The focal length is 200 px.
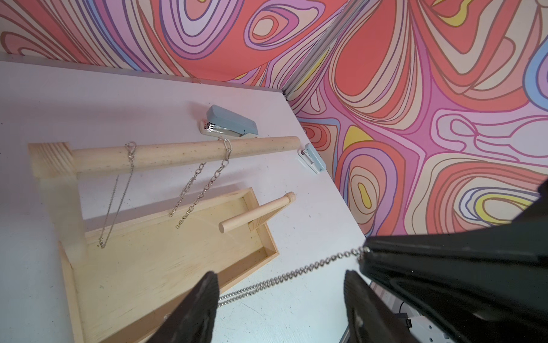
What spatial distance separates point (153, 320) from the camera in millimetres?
294

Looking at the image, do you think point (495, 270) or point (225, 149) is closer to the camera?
point (495, 270)

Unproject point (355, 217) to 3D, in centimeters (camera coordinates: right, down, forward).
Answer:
(32.5, 17.1, 79.1)

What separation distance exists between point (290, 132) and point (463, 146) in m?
0.502

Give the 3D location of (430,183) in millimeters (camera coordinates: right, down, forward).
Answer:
(478, 34, 601)

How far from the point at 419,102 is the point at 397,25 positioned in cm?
22.6

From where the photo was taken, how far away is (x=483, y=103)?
0.492 meters

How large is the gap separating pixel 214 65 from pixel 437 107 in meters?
0.652

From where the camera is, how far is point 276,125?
0.696m

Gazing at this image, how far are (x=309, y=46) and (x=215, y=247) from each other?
710 millimetres

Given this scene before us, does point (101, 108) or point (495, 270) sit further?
point (101, 108)

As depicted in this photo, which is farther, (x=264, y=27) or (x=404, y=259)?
(x=264, y=27)

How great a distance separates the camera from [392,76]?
2.022ft

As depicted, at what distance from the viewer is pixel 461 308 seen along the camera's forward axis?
0.287ft

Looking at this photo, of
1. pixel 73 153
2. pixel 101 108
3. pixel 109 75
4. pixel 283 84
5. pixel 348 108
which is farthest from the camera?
pixel 283 84

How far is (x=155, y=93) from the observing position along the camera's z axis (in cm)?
47.0

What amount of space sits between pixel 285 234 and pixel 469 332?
0.432m

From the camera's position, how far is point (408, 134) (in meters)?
0.616

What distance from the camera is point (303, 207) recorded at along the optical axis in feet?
1.934

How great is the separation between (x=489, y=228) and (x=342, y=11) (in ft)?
2.674

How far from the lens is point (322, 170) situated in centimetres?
68.9

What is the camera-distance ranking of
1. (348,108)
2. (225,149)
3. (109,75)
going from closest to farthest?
(225,149)
(109,75)
(348,108)

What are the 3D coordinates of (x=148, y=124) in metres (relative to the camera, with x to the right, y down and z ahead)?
(-0.260, -0.093, 0.427)
